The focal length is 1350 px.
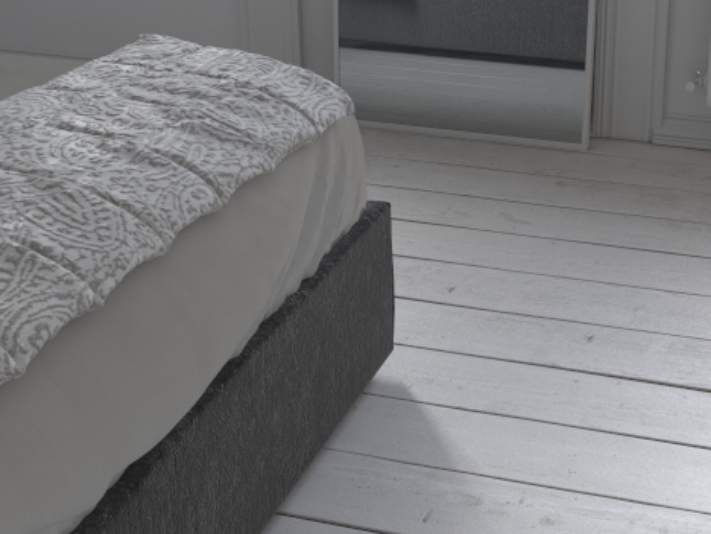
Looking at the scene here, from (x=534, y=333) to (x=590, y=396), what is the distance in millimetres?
230

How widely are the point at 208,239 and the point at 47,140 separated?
0.77ft

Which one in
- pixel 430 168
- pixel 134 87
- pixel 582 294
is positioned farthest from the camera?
pixel 430 168

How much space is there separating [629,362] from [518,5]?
118 centimetres

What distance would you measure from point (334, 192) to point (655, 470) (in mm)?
649

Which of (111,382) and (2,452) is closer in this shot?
(2,452)

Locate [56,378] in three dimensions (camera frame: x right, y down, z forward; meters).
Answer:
(-0.29, 0.11, 1.39)

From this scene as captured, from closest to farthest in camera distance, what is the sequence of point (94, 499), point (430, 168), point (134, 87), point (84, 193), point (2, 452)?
1. point (2, 452)
2. point (94, 499)
3. point (84, 193)
4. point (134, 87)
5. point (430, 168)

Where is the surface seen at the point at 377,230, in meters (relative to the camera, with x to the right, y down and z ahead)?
(0.04, -0.06, 2.19)

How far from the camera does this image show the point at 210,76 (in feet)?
6.43

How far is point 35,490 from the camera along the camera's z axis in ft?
4.32

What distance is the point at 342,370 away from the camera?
2123mm

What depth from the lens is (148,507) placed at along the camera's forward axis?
1.57 metres

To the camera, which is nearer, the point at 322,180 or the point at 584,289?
the point at 322,180

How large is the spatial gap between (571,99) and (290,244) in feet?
5.27

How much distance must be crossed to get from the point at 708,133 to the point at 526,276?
87 centimetres

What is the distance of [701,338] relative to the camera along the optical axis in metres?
2.41

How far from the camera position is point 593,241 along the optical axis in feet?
9.20

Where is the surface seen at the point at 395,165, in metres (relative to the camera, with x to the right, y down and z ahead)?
(0.10, -0.24, 3.23)

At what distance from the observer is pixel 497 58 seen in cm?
328

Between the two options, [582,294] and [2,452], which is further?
[582,294]

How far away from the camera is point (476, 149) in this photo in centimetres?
331

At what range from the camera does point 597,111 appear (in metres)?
3.33
